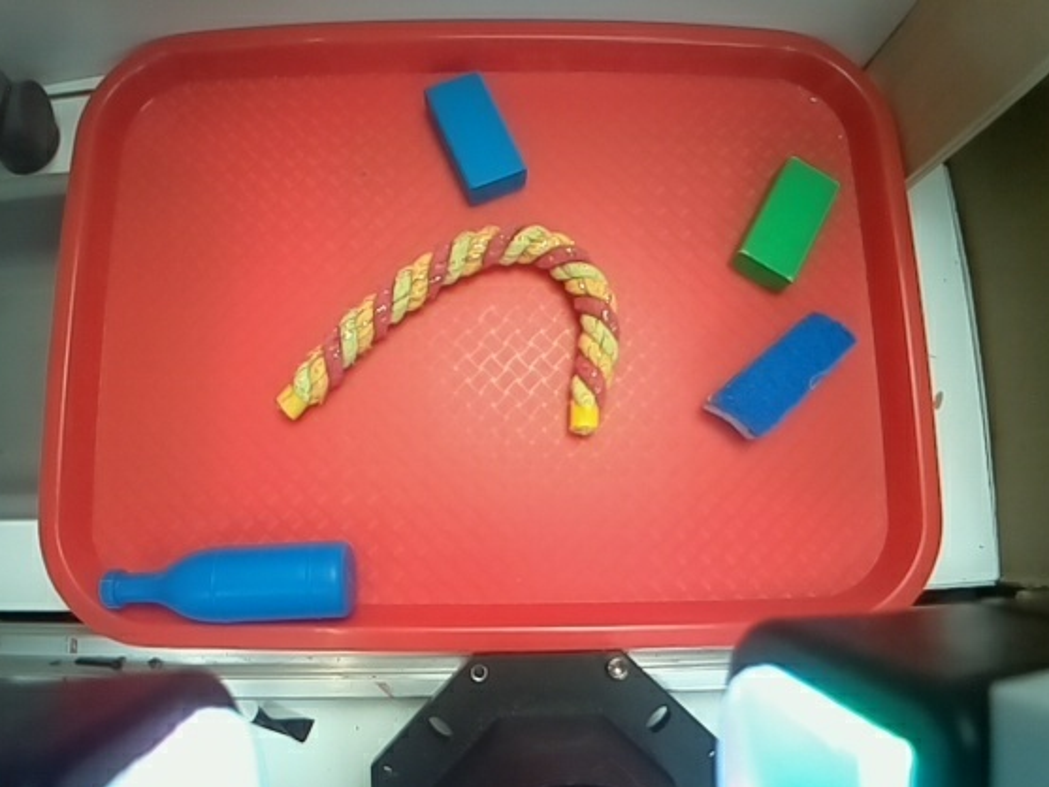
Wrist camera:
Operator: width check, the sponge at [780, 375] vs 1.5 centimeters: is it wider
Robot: yes
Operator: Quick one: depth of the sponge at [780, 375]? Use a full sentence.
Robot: Looking through the camera, the sponge at [780, 375] is about 28.1 centimeters away.
